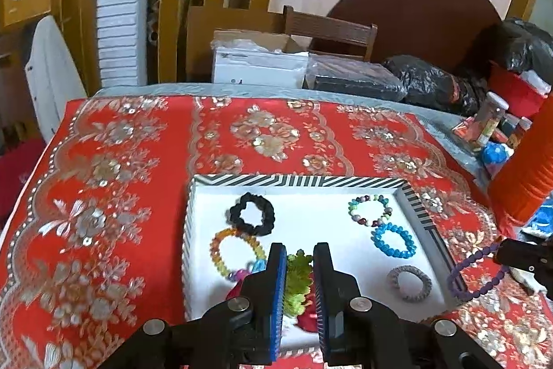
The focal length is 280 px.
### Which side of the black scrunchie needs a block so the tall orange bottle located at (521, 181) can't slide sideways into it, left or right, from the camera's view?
Right.

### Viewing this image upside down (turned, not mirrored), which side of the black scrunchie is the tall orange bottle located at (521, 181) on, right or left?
Left.

